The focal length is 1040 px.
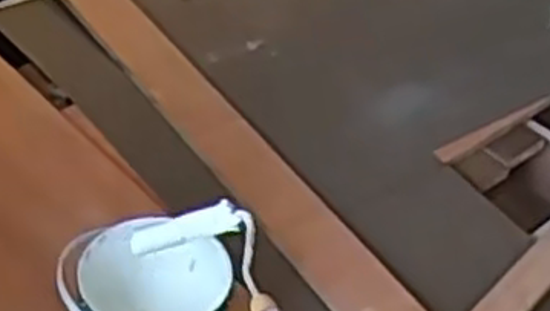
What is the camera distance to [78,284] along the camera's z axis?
1112 millimetres

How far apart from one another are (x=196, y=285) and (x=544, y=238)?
527 mm

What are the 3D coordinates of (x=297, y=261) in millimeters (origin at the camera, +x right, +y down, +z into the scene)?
(31, 142, 1401)

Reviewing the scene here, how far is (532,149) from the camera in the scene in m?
1.779

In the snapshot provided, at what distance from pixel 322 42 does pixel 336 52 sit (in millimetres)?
35

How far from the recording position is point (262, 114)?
1.664 meters

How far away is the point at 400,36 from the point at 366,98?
0.192m

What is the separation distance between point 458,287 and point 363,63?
53.1 centimetres

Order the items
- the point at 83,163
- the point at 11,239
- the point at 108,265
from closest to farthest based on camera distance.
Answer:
the point at 108,265
the point at 11,239
the point at 83,163

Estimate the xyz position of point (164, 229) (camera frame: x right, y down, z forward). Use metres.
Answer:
(-0.114, 0.076, 1.073)

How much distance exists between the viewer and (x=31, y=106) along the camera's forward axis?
1575 mm

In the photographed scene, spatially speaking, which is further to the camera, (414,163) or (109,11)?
(109,11)

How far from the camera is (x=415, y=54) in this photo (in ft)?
6.018

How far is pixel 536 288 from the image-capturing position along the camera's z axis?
53.99 inches

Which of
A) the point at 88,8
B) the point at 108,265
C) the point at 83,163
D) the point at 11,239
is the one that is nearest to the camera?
the point at 108,265

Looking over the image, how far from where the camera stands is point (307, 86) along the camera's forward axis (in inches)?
68.49

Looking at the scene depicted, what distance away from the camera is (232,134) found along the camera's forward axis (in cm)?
160.3

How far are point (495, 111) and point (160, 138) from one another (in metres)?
0.552

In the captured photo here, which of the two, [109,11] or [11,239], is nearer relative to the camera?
[11,239]

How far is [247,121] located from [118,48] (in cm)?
25.6

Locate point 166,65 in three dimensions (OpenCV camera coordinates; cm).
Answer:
(-17.6, -14.6, 169.5)

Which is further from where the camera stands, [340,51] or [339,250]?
[340,51]

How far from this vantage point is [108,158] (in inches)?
60.93
